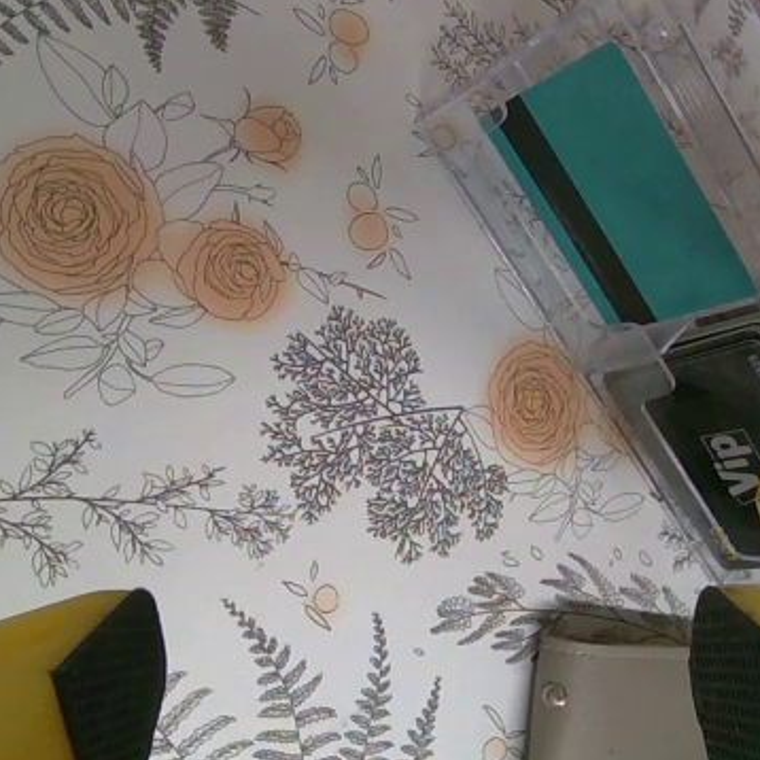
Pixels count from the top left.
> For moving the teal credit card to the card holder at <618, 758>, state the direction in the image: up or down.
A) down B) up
A)
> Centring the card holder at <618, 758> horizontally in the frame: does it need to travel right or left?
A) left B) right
A)
